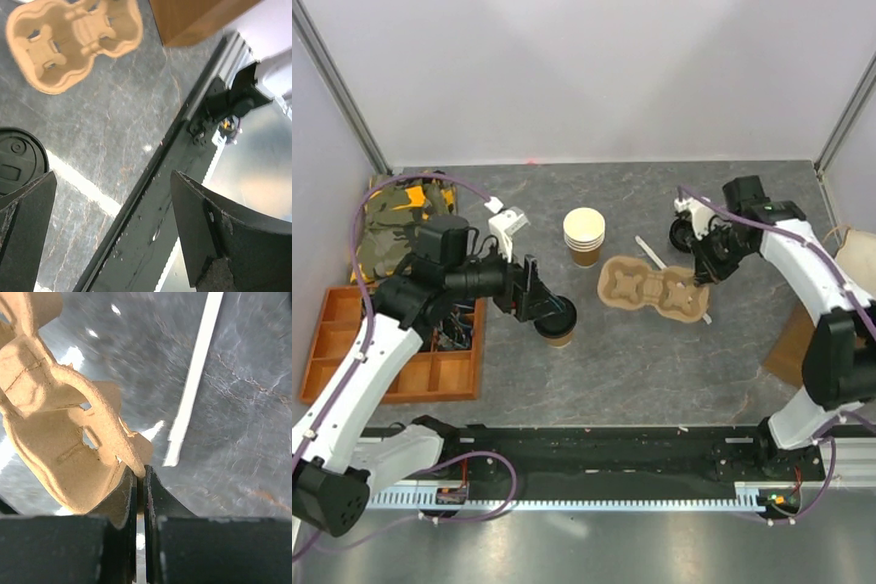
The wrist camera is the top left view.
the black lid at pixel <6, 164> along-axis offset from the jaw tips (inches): 2.6
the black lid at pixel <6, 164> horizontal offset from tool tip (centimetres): 11.4 to the left
